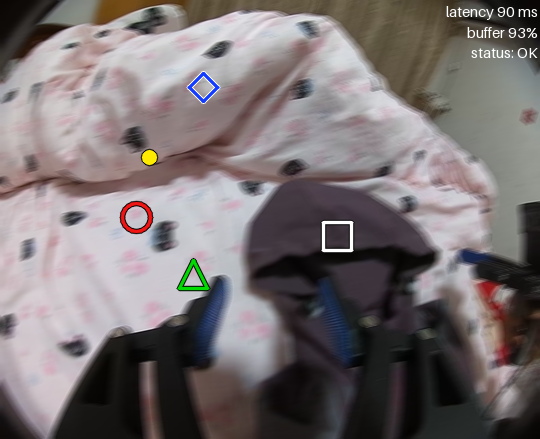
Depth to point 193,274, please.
roughly 18.5 cm
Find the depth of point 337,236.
roughly 16.3 cm
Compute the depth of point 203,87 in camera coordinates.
roughly 17.1 cm
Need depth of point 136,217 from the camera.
roughly 20.1 cm
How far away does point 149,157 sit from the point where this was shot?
roughly 21.6 cm
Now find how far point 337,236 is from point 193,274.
roughly 13.5 cm
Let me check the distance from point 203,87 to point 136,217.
roughly 15.9 cm
